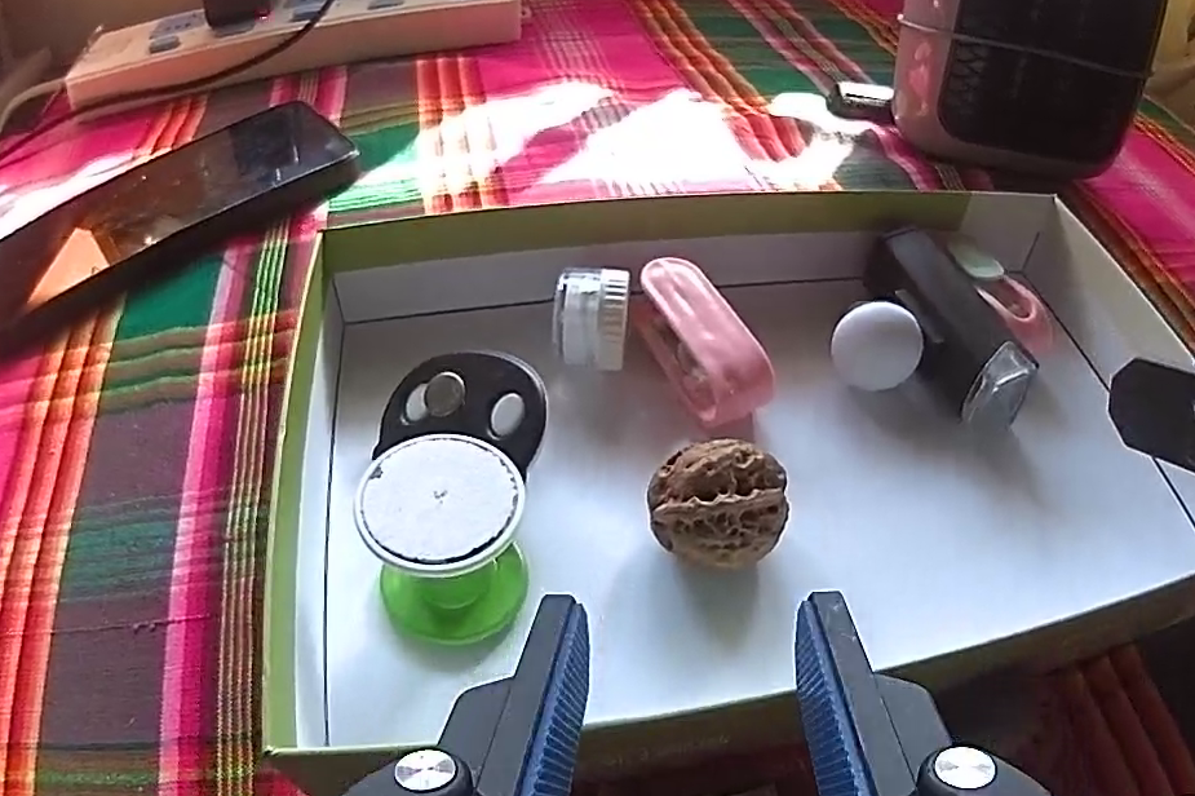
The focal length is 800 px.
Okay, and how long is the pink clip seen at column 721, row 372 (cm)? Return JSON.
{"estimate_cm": 4.9}

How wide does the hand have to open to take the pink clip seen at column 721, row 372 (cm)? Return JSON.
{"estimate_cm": 2.5}

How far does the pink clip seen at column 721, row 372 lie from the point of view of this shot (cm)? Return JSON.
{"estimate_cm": 19.8}

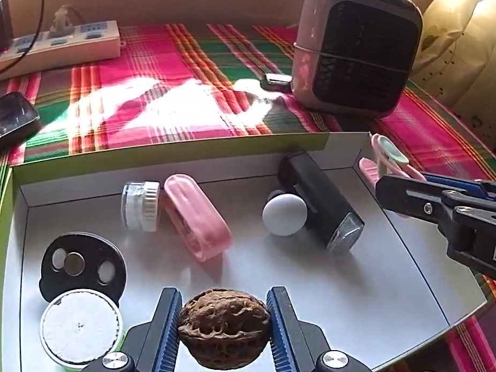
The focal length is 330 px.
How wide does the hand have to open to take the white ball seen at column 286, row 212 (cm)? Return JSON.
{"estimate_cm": 2.6}

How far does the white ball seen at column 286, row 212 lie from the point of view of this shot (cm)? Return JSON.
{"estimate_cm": 18.2}

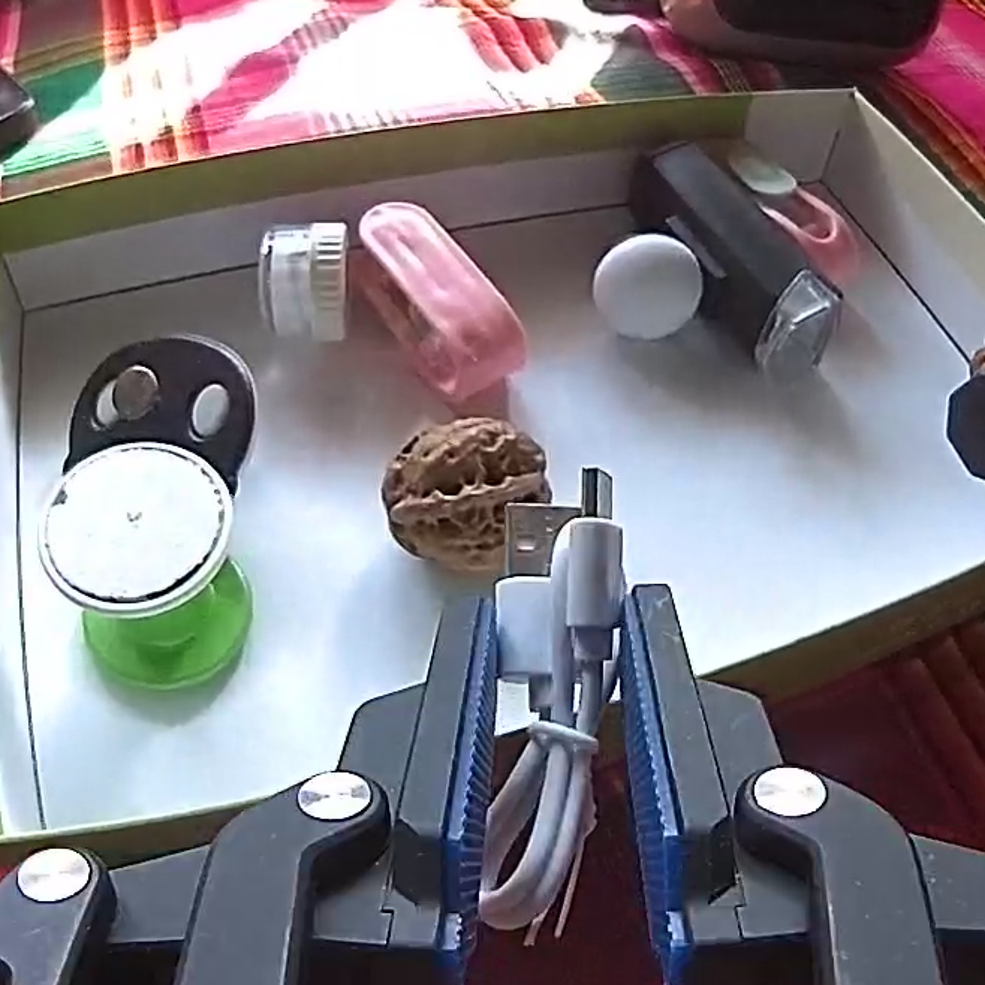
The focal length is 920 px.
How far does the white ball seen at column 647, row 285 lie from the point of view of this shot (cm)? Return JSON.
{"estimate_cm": 21.4}

